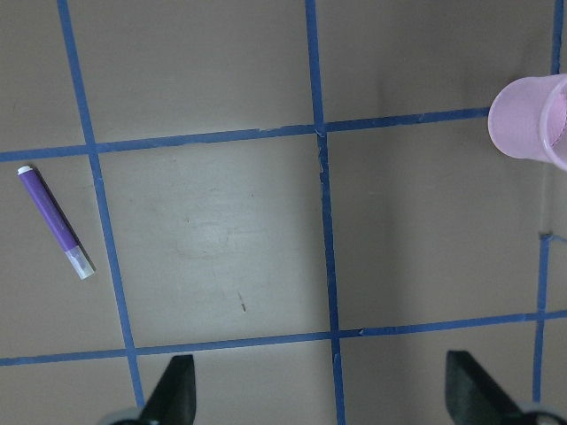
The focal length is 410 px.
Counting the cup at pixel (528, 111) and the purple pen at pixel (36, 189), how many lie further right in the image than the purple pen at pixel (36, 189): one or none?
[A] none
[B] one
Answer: B
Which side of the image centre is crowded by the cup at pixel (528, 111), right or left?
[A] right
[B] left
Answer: A
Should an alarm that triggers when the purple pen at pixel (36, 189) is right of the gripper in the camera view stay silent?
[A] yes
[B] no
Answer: A
